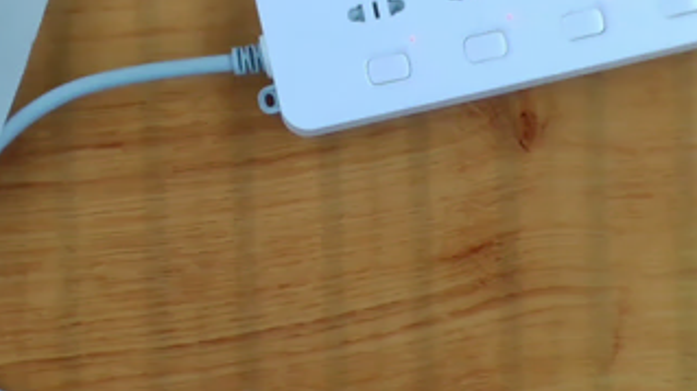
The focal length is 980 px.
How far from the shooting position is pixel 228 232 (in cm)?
45.1

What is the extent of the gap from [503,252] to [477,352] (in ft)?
0.157

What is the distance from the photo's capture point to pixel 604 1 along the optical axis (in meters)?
0.430

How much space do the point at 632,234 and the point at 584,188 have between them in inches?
1.20

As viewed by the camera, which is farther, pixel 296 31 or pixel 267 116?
pixel 267 116

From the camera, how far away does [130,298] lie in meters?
0.448

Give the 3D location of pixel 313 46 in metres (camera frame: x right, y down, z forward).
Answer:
(-0.015, -0.063, 0.426)

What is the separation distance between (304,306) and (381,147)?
81mm

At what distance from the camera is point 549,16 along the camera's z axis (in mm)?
430

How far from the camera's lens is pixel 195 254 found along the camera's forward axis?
0.450 meters

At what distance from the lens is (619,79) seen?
0.458 meters

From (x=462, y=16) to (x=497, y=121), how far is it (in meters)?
0.054

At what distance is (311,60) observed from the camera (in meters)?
0.426

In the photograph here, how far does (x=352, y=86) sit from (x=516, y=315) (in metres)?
0.129

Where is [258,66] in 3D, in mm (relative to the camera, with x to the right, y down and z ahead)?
(-39, -57, 439)

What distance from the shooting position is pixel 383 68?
42.7 centimetres

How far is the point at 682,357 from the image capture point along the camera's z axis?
1.483ft

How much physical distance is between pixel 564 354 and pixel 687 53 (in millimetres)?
148

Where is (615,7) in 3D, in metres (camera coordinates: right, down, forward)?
(0.114, -0.080, 0.430)
